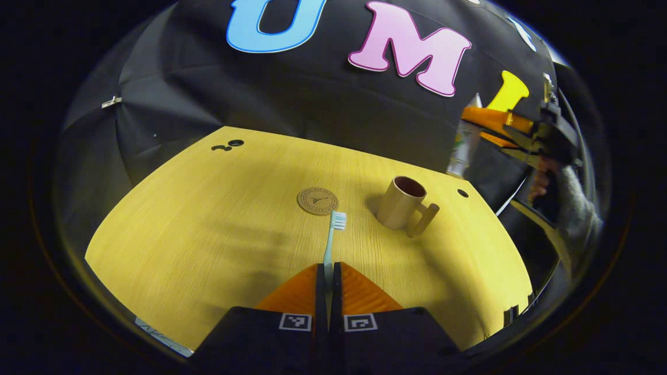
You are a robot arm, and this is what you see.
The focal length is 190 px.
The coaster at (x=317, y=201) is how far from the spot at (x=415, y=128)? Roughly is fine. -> 451mm
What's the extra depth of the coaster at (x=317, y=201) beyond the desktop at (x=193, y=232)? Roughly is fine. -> 158mm
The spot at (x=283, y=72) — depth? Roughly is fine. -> 445mm
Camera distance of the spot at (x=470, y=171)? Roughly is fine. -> 696mm
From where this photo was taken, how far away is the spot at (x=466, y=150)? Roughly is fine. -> 614mm
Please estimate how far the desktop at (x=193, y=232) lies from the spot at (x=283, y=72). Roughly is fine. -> 535mm
